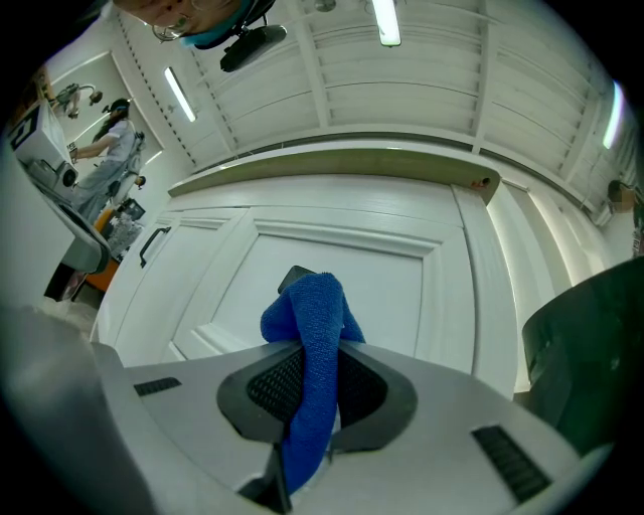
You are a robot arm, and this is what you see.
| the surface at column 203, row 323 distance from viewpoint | 5.4 in |
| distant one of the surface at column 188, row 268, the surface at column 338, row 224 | the surface at column 188, row 268 |
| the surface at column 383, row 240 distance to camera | 5.7 in |
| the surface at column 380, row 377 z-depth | 2.1 in |
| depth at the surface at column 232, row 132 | 82.4 in |
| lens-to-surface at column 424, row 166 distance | 6.8 in |
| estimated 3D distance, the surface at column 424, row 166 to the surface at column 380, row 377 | 10.1 in |
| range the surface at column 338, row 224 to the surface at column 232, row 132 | 139.2 in |
